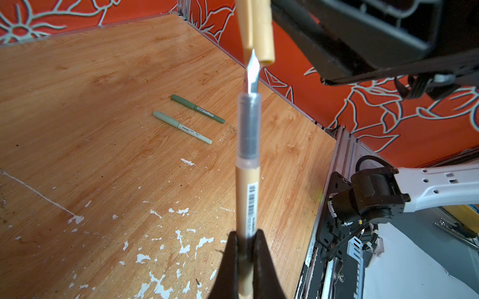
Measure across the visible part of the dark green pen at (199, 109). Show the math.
Actual size: about 14.0 cm
Endpoints: (171, 95), (224, 122)
Size in the image = sqrt((224 - 171)^2 + (122 - 95)^2) = 59 px
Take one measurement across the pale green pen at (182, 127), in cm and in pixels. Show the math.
Actual size: about 14.0 cm
Endpoints: (153, 112), (211, 142)
Size in the image = sqrt((211 - 153)^2 + (142 - 112)^2) = 65 px
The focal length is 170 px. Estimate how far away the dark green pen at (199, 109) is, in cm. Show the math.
Distance from the camera = focal length * actual size / size in the image = 170 * 14.0 / 59 = 40.3 cm
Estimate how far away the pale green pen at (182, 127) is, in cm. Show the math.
Distance from the camera = focal length * actual size / size in the image = 170 * 14.0 / 65 = 36.6 cm
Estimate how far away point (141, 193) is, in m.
0.289
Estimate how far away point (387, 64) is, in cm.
7.9
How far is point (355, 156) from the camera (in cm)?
55.3
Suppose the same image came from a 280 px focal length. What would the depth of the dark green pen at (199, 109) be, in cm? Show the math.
Distance from the camera = focal length * actual size / size in the image = 280 * 14.0 / 59 = 66.4 cm
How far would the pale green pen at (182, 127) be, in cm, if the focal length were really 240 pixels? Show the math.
Distance from the camera = focal length * actual size / size in the image = 240 * 14.0 / 65 = 51.7 cm
